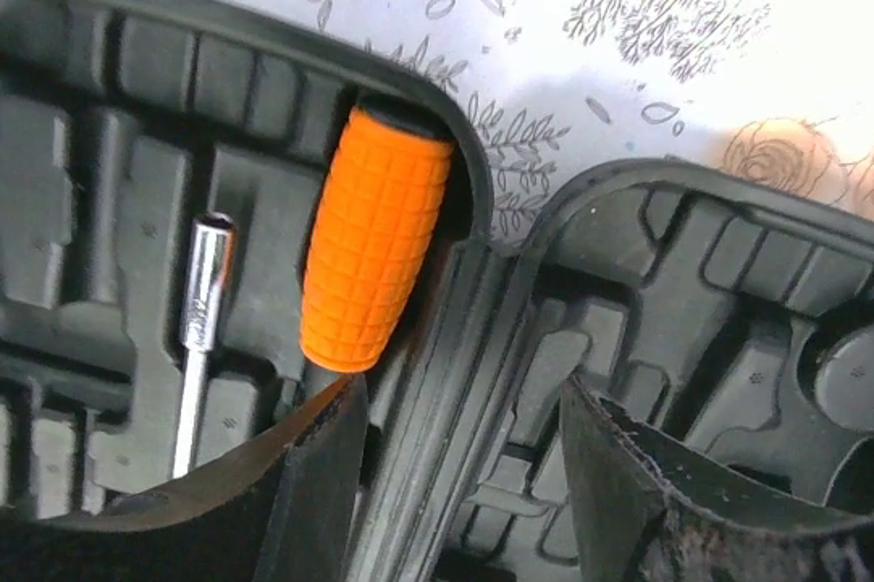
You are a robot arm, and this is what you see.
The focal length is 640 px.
<question>Which way, up or down in the image, would the floral cloth at (x=779, y=49) have to slide to end up at the orange-handled driver?</question>
<answer>down</answer>
<question>Is the floral cloth at (x=779, y=49) found to the left or right of the orange-handled driver in this wrist-cam image?</question>
<answer>right</answer>
<question>In the robot's view, is the orange-handled driver wider than 0.4 in? Return a boolean.</question>
<answer>true</answer>
